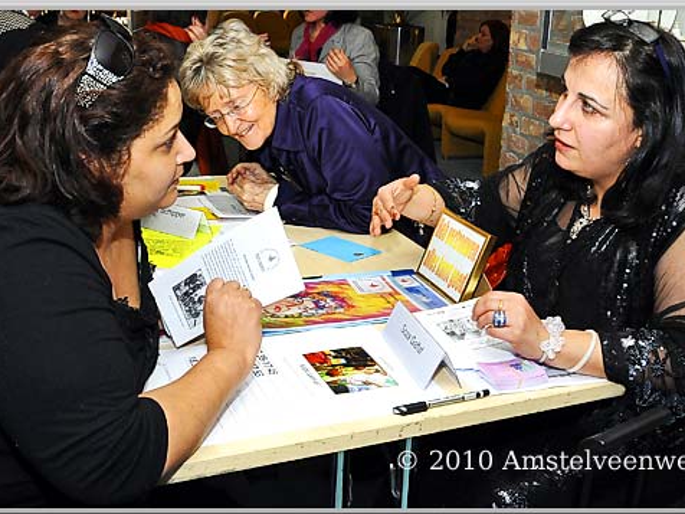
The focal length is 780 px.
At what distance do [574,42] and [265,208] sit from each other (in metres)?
1.11

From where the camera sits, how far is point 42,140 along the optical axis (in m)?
1.03

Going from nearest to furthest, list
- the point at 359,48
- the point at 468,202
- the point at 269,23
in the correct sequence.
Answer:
the point at 468,202 → the point at 359,48 → the point at 269,23

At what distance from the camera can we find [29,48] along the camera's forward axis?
42.7 inches

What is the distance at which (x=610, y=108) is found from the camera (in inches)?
59.9

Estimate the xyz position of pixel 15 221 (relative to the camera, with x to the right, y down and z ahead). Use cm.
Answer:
(-41, -4, 98)

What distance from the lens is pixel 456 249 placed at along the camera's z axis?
68.1 inches

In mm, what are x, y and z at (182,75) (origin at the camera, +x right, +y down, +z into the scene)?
(-467, -528, 2277)

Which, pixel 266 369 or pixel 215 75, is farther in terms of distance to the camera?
pixel 215 75

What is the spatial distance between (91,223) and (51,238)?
0.35 ft

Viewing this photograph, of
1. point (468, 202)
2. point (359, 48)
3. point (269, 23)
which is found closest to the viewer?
point (468, 202)

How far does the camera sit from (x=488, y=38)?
627cm

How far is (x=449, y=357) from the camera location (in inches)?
54.5

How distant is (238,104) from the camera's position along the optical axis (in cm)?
229

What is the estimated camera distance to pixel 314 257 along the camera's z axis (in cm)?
202

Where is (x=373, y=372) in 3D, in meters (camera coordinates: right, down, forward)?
(0.06, 0.21, 1.40)

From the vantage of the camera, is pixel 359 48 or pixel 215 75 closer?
pixel 215 75

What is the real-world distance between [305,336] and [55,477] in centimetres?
63

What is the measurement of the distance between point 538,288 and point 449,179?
527mm

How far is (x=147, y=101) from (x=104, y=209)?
0.54 ft

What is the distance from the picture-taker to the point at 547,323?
1.45 metres

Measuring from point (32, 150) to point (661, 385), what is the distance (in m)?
1.13
